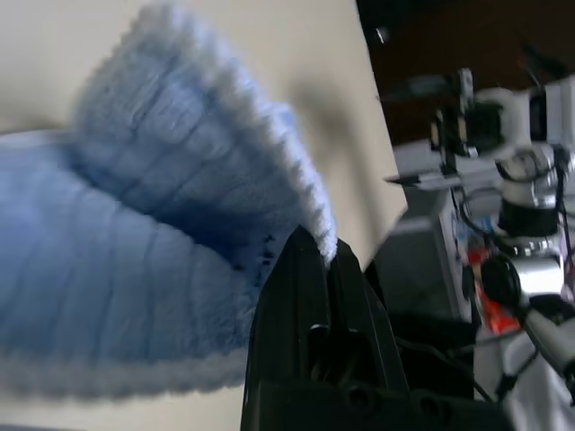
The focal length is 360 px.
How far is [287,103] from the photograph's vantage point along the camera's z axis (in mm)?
358

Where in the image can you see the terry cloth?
[135, 242]
